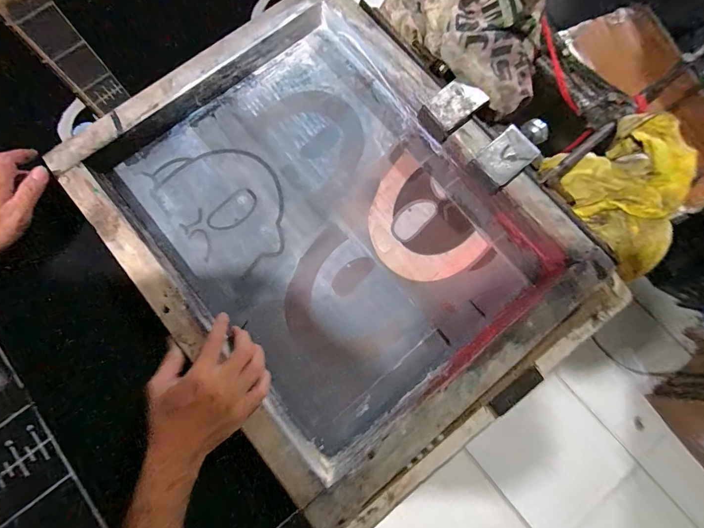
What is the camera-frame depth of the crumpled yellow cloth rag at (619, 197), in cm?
45.6
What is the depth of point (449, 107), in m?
0.46
